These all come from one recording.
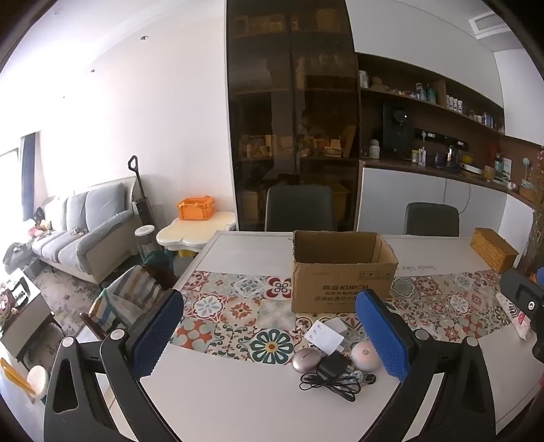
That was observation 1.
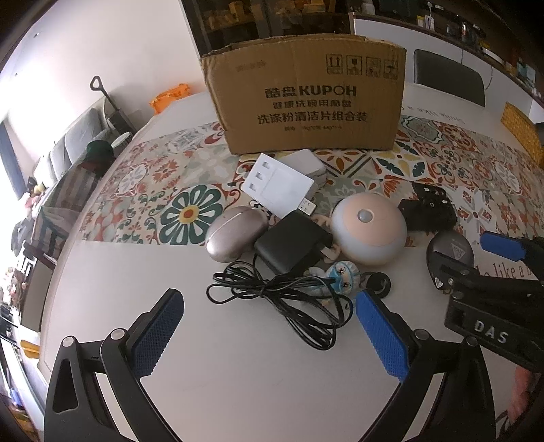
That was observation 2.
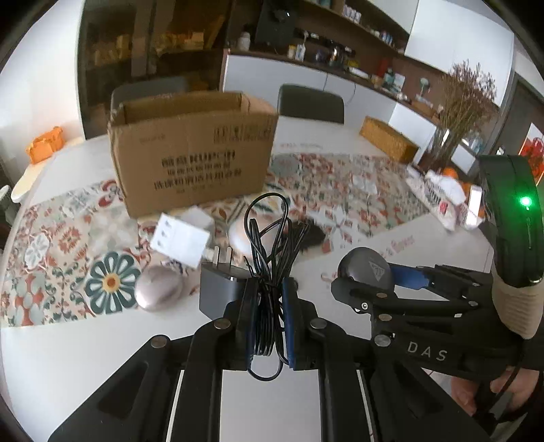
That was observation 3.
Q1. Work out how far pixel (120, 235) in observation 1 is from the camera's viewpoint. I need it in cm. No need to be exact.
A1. 168 cm

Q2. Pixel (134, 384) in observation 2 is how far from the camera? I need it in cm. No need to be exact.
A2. 4 cm

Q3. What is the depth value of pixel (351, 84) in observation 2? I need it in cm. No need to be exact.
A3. 17 cm

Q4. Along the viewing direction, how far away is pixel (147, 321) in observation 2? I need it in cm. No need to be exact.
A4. 7 cm

